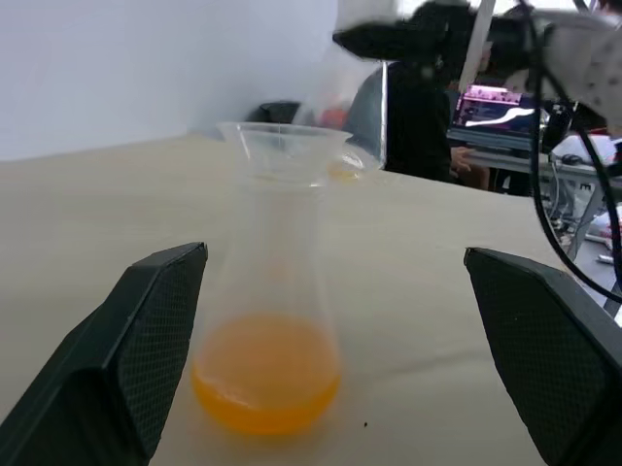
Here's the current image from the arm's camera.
How far away from the viewer does the point at (601,29) sit in centimeters?
about 24.8 cm
How do the point at (176,328) and the point at (589,68) compare, which is closer to the camera?
the point at (176,328)
Compute the depth of the point at (456,75) in camera coordinates. Use centimeters.
about 27.8 cm
What's the camera depth reading for the point at (466,59) in centimeters?
about 27.1 cm
Camera-to-point at (506,281) range in centimeters?
about 8.1 cm
The point at (130,289) is how far from the camera in centimeters?
about 6.8 cm
